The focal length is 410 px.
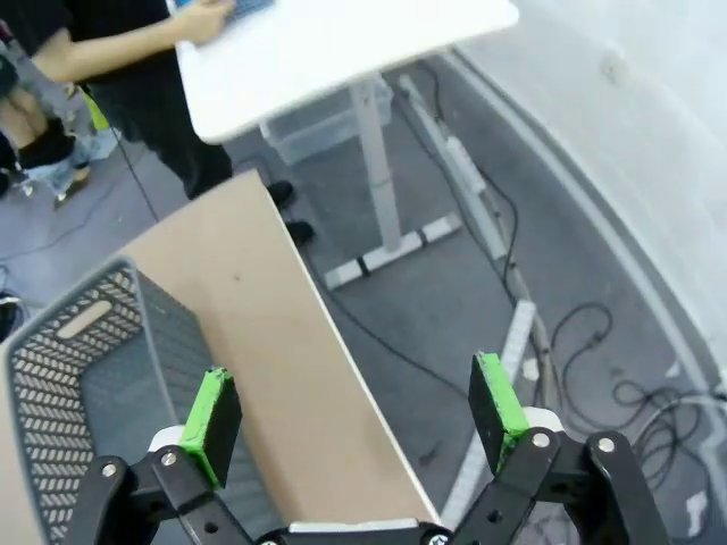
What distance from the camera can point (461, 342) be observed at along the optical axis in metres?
1.35

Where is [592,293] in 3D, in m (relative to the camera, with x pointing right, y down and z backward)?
(0.804, 0.050, -1.329)

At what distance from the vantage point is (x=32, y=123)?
1404 mm

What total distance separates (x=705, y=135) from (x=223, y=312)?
1227mm

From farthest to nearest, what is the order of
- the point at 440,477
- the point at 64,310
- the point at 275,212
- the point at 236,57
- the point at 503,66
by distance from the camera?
the point at 503,66 > the point at 440,477 > the point at 236,57 > the point at 275,212 > the point at 64,310

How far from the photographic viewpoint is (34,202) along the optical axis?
189.9cm

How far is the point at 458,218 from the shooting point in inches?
59.88

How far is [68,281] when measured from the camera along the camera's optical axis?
160.3 centimetres

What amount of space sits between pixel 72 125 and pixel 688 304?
11.560ft

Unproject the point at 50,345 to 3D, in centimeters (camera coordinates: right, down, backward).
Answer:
(-38.1, 7.9, -38.6)

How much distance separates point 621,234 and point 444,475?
1.12 m

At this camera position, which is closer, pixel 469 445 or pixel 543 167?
pixel 469 445

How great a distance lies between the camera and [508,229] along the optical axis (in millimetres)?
1476

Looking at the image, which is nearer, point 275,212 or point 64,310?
point 64,310

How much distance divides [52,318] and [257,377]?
9.75 inches

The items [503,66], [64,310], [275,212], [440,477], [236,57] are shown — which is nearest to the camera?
[64,310]

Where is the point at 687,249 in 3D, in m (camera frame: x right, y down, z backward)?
(1.071, -0.102, -1.084)

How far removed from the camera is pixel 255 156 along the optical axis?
1.79m

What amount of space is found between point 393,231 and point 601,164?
83.1 centimetres

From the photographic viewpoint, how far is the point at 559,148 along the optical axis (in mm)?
1526

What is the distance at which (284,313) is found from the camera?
46.9 centimetres

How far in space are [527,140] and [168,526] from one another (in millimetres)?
1833

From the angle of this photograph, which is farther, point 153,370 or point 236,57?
point 236,57
